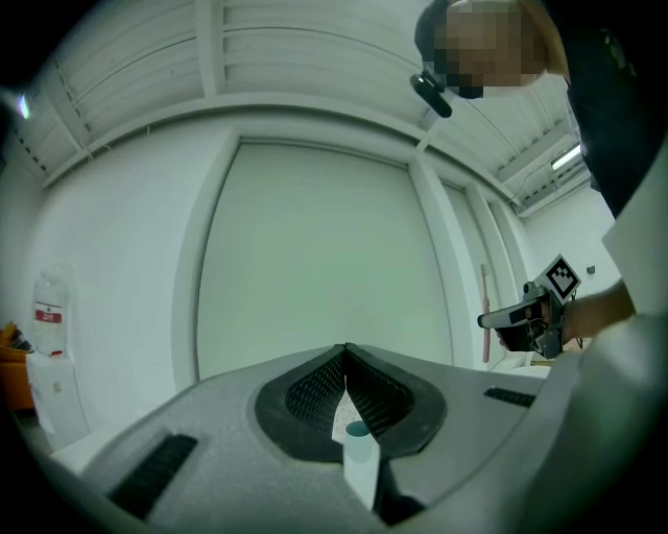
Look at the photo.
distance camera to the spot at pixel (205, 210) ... 671 millimetres.
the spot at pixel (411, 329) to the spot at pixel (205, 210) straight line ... 1367 millimetres.
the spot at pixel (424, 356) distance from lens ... 847 millimetres.
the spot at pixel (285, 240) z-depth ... 824 millimetres.
